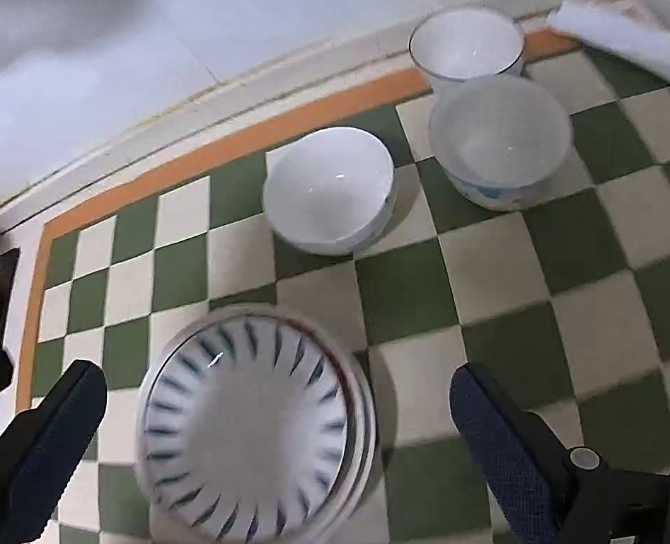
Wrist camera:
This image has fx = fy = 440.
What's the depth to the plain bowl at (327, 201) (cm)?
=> 38.7
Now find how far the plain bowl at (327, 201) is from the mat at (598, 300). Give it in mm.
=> 248
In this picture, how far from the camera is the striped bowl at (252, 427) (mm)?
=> 335
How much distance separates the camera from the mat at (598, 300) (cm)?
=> 29.9
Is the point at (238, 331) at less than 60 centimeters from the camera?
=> yes
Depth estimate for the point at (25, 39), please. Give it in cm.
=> 34.5
